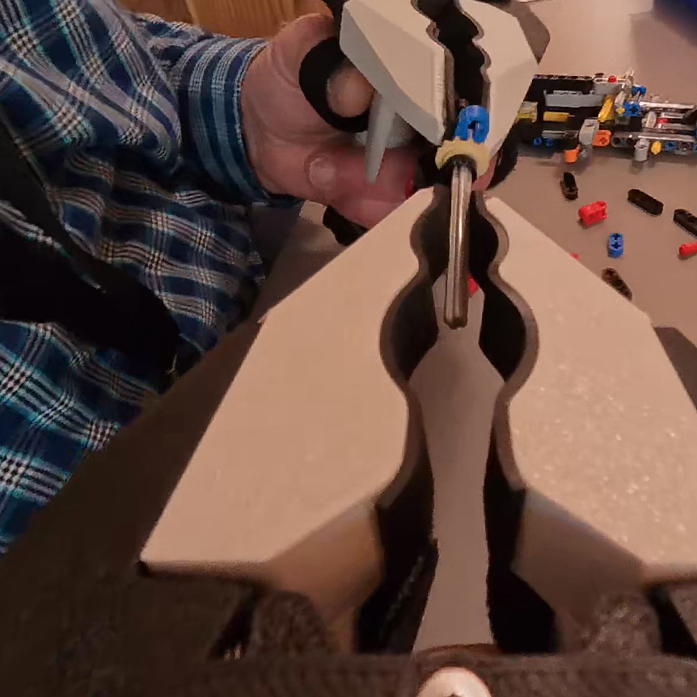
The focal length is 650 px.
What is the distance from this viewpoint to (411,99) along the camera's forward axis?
157mm

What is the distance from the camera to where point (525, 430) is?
77mm

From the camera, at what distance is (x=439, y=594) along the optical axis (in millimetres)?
220

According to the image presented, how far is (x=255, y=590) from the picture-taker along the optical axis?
6.9 cm

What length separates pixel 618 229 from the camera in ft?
1.053

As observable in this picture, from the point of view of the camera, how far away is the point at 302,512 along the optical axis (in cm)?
7.3

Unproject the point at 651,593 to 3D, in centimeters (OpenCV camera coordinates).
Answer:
(3.0, 2.3, 6.2)

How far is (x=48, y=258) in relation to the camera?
216 millimetres

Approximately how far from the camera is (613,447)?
2.90 inches

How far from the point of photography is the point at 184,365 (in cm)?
27.9
